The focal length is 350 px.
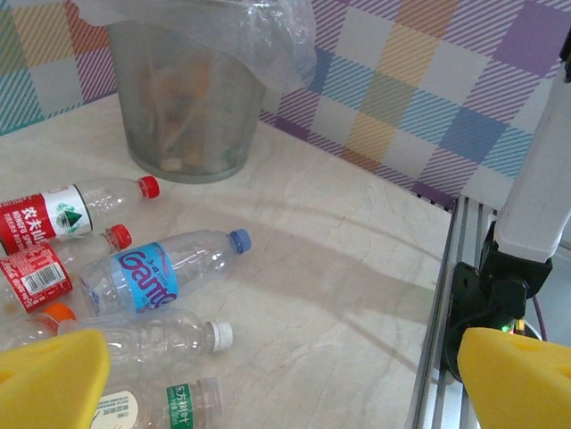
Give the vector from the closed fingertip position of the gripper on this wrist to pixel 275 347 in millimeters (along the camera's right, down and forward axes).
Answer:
(-7, 116, 311)

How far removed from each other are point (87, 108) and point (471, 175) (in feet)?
2.496

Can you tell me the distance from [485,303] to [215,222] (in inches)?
14.93

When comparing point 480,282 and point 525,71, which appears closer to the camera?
point 480,282

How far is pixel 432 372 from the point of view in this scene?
424mm

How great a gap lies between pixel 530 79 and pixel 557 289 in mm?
354

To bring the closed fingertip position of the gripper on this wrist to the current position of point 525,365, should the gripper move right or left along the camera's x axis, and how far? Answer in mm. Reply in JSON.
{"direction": "right", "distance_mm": 49}

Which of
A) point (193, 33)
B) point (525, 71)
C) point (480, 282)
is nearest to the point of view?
point (193, 33)

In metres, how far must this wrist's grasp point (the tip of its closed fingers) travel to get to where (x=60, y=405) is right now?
0.051

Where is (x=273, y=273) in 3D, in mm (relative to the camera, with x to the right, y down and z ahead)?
(-10, 78, 480)

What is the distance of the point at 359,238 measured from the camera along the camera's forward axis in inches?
22.30

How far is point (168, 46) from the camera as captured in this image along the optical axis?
0.414 metres

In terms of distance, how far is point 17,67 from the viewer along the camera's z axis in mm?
553

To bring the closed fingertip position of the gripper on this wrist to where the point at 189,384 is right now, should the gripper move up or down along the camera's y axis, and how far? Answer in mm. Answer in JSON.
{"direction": "down", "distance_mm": 118}

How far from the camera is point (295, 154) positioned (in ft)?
2.301

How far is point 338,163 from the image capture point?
0.714 meters

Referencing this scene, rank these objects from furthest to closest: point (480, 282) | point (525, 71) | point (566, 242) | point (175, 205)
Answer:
1. point (566, 242)
2. point (525, 71)
3. point (175, 205)
4. point (480, 282)

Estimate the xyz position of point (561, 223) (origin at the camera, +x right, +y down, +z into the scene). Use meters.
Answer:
(0.286, 0.008, 0.352)

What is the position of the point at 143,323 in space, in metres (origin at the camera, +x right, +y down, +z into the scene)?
(-0.135, 0.105, 0.343)

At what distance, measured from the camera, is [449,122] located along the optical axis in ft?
2.184

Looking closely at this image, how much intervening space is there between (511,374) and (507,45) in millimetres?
660

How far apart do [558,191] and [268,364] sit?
1.131 feet

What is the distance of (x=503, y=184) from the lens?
0.682 m

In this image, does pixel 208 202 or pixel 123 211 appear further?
pixel 208 202

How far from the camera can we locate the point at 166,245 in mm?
388

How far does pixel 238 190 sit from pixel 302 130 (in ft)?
1.008

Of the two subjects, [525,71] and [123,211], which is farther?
[525,71]
